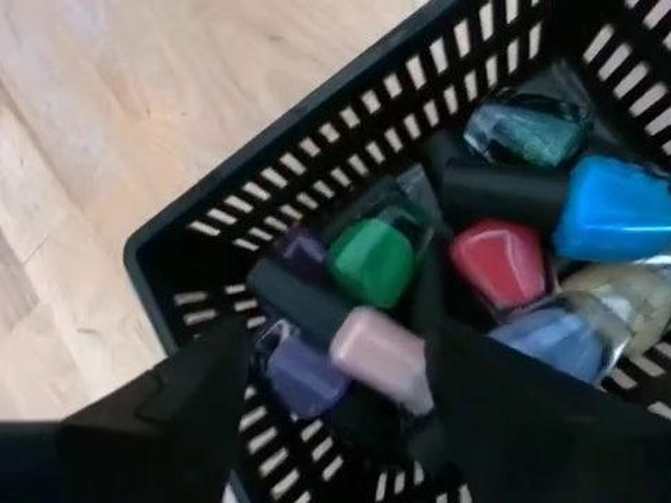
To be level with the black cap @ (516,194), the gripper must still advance 2 centimeters.
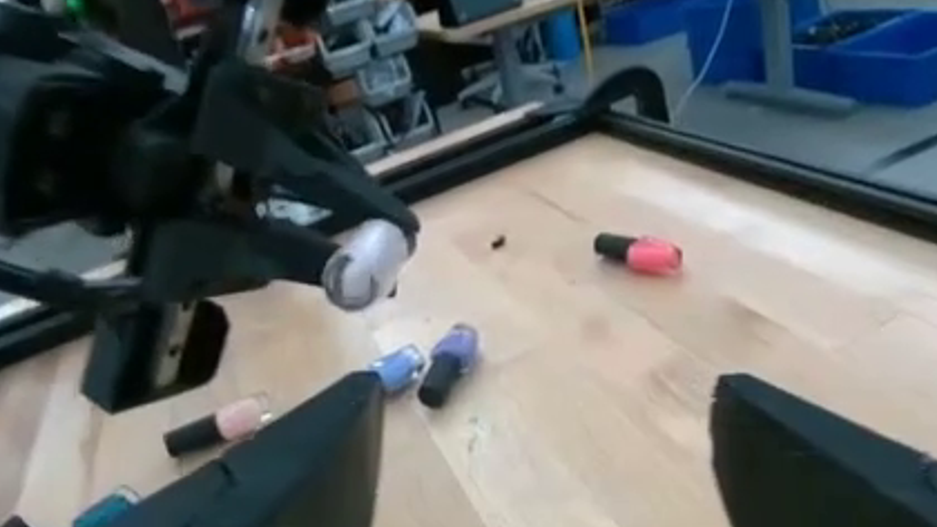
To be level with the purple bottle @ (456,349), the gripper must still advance 28 centimeters.
